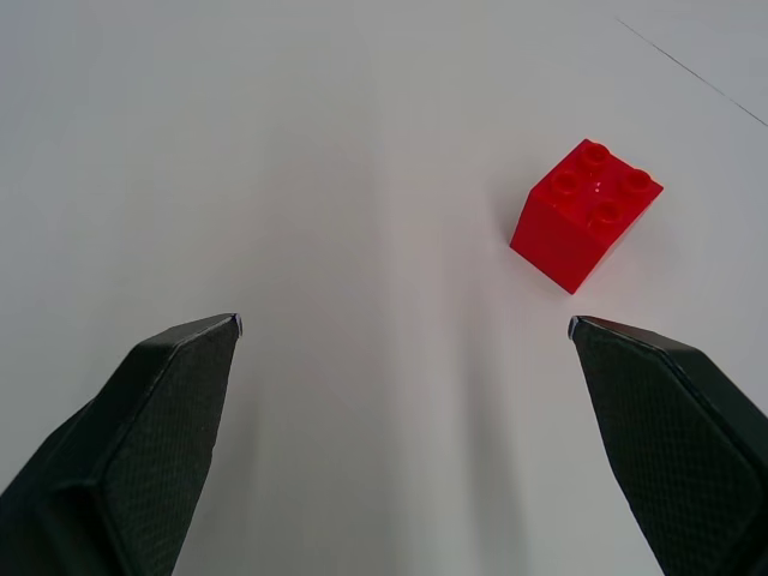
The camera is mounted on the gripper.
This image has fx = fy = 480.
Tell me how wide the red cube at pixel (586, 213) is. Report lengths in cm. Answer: 3.0 centimetres
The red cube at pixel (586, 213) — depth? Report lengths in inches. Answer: 5.7 inches
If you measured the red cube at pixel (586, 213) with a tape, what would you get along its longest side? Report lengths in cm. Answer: 4.4 centimetres
